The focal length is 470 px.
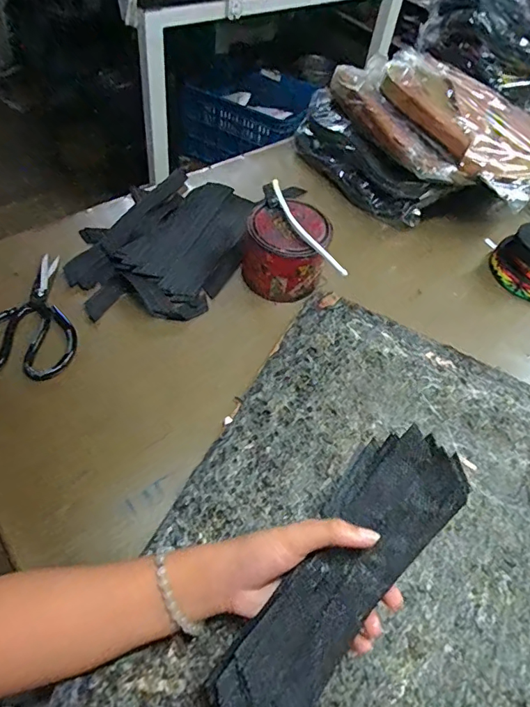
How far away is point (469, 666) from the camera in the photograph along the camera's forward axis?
0.405 metres

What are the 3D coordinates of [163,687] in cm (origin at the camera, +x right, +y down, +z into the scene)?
(-7.8, 25.3, 37.0)

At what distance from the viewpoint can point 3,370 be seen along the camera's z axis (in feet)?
1.687

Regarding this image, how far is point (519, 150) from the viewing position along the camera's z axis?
67.3 centimetres

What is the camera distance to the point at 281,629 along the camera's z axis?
1.115 feet

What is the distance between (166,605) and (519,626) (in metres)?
0.303

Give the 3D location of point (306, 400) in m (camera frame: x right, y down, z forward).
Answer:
(0.044, 0.051, 0.526)

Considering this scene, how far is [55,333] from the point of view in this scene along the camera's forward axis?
1.765 ft

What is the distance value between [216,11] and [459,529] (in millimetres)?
1375

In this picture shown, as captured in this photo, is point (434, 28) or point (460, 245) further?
point (434, 28)

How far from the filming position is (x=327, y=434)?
0.505m

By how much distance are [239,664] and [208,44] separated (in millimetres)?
2029

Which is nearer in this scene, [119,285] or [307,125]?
[119,285]

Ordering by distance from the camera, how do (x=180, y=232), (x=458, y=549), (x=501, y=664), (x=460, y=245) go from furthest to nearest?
1. (x=460, y=245)
2. (x=180, y=232)
3. (x=458, y=549)
4. (x=501, y=664)

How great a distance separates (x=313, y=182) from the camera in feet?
2.569

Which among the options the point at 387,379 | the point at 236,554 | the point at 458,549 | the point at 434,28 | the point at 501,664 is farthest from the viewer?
the point at 434,28

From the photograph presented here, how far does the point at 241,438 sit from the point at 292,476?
63 mm

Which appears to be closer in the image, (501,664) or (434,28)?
(501,664)

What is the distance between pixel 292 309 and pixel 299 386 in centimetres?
12.1

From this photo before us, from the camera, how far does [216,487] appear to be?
0.459m

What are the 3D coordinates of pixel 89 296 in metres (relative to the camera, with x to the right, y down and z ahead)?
(-0.223, -0.073, 0.583)

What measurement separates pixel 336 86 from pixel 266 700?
0.776 metres

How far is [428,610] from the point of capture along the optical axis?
1.388 feet
